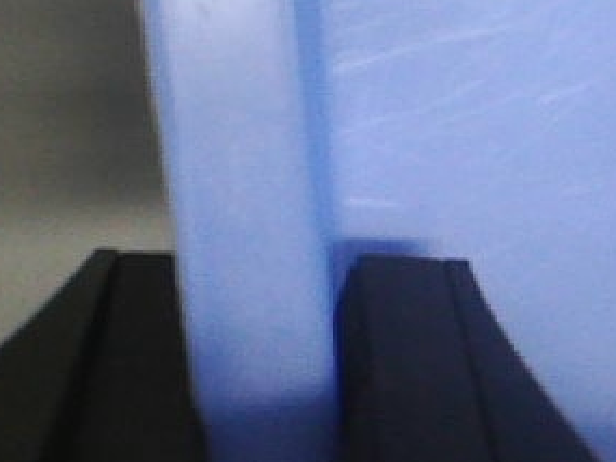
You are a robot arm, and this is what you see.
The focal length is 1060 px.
How far is the spot at 448,219 from me, looking through this camera in centimeters? No need to be exact. Number only. Answer: 14
distance camera the spot at 171,352
Use centimeters. No need to be exact. Number only. Answer: 10
From where the camera sits, does the spot at 161,72 lie nearer than the spot at 580,130? Write 1 for yes and 0 for no. Answer: 1
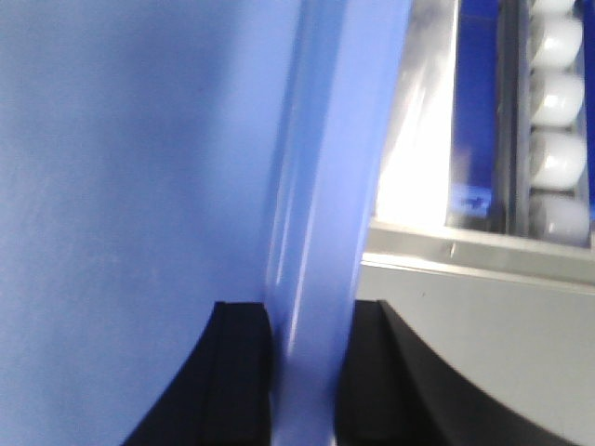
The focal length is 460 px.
How far is the spot at 397,326 from me, looking through this camera in centimeters? No need to be exact. Number only. Answer: 10
distance camera the spot at 149,152
Use centimeters. No need to be exact. Number only. Answer: 17
From where the camera sits, does the spot at 345,112 lie nearer than the spot at 244,213? Write 1 for yes and 0 for no. Answer: 1
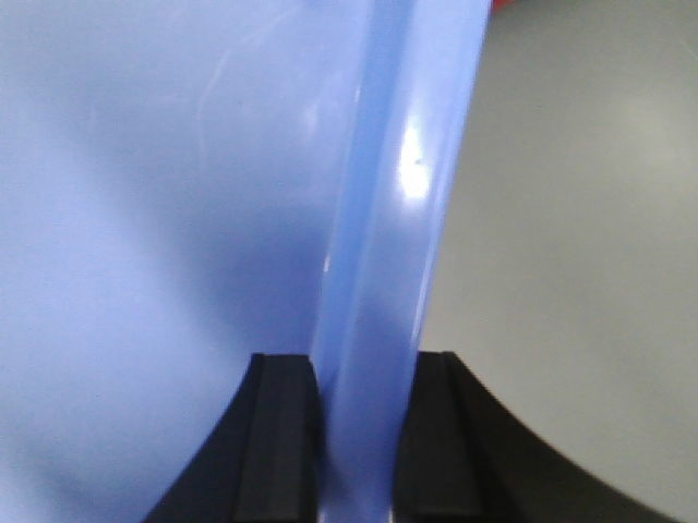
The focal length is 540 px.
How far is the spot at 111,366 from me, looking through this camera in centimeters? No need to be exact. Number only. Answer: 15
distance camera the spot at 182,97
Use centimeters. No need to be exact. Number only. Answer: 14
From where the camera sits, does the spot at 402,364 lie nearer than the spot at 255,270? Write 1 for yes and 0 for no. Answer: 1
